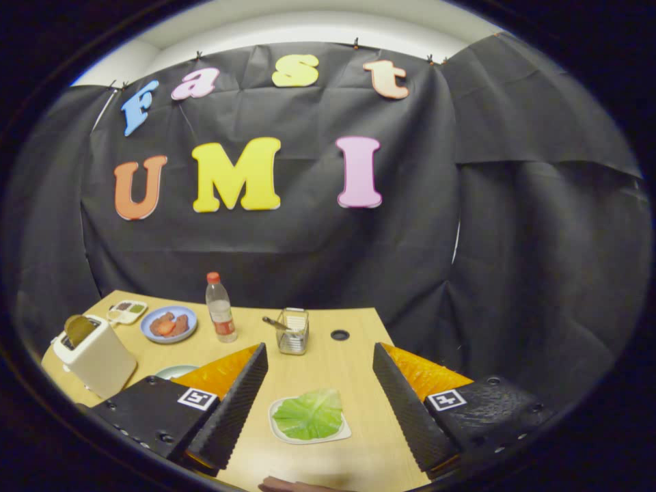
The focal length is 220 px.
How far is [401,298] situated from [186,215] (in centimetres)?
99.0

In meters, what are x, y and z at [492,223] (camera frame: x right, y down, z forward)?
(0.582, -0.096, 0.615)

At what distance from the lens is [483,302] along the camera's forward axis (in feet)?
2.046

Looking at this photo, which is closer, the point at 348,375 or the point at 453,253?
the point at 348,375

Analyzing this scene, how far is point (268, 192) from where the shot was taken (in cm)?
77.0

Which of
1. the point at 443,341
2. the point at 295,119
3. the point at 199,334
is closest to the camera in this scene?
the point at 199,334

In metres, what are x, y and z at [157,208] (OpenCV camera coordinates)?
(-0.723, -0.186, 0.713)

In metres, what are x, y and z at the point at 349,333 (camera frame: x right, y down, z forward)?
(0.064, 0.297, 0.602)

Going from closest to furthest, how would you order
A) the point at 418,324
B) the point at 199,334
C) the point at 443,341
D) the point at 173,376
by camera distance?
the point at 173,376 < the point at 199,334 < the point at 443,341 < the point at 418,324

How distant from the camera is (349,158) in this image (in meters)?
0.749

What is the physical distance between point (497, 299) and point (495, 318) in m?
0.079

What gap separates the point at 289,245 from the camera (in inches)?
32.41

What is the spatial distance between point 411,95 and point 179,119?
3.348 feet

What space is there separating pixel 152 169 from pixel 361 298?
44.92 inches

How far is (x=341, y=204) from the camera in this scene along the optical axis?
79.3 centimetres

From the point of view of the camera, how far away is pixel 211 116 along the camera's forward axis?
65.0cm

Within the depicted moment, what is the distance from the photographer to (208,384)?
0.076 m

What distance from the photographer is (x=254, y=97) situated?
0.653m

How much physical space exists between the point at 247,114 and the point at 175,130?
1.119ft

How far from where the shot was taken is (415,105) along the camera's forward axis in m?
0.691

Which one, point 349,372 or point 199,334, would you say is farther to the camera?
point 199,334

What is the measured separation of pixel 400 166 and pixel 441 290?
2.017 feet
